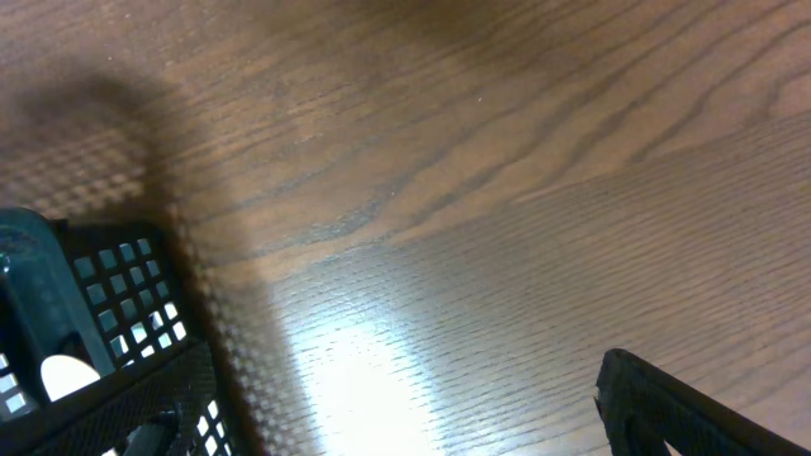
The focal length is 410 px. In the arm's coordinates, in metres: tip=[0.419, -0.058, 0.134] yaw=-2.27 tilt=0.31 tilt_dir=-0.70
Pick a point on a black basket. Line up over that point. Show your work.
Black basket: pixel (99, 308)
Where the gripper would land: (402, 256)
Gap right in the picture ≈ -0.126 m
Gap up in the picture ≈ -0.009 m
Picture right, in the arm's axes = (cos(yaw), sin(yaw)) = (cos(-2.27), sin(-2.27)) = (-0.644, -0.765)
Picture up, in the arm's axes = (-sin(yaw), cos(yaw)) = (0.765, -0.644)
Move = gap right · picture right + gap up · picture up = -0.126 · (-0.644, -0.765) + (-0.009) · (0.765, -0.644) = (0.074, 0.102) m
Goal = tip + move = (0.419, -0.058) + (0.074, 0.102) = (0.493, 0.044) m
Length of the move = √(0.074² + 0.102²) = 0.126 m
Lined up to begin with (within 0.02 m)? 0.126 ≥ 0.02, so no
